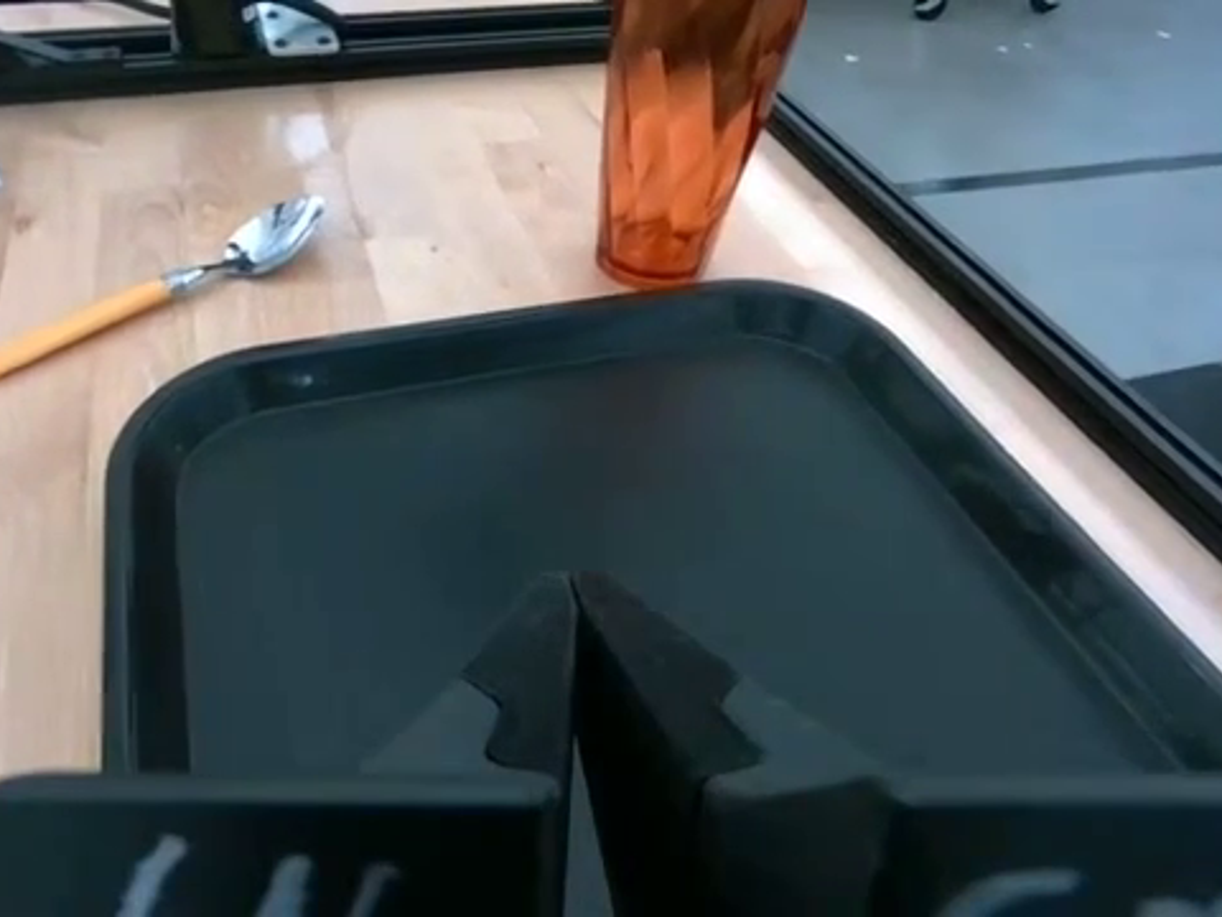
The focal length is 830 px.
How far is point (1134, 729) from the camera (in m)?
0.282
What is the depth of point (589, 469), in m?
0.350
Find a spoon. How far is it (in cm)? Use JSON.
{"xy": [268, 240], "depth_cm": 43.0}
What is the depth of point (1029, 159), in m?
2.622
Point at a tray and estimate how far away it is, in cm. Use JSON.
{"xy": [698, 441], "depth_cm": 36.5}
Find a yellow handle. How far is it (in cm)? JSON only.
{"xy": [3, 357], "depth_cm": 36.8}
